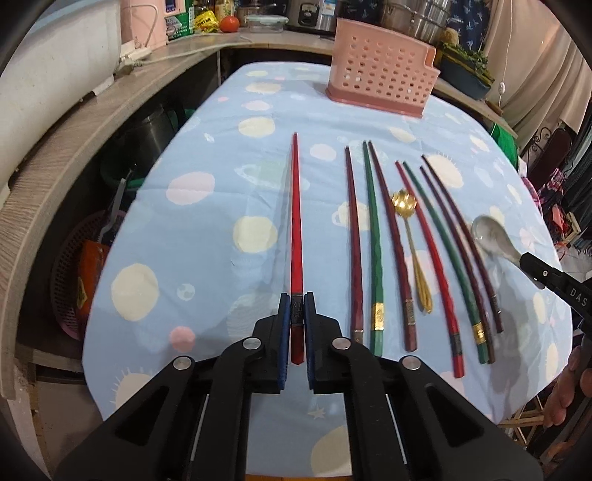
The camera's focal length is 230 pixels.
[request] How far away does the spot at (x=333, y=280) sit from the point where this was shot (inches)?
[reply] ~6.4 in.
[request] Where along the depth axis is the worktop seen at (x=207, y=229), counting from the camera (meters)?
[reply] ~0.173 m.
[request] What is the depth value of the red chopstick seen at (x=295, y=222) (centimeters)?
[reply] ~17.3 cm.
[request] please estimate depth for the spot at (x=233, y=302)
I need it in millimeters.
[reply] ~147 mm.
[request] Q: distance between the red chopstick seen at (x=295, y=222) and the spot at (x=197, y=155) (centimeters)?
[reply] ~13.9 cm.
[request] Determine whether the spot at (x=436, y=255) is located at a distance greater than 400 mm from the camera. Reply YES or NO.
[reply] NO.
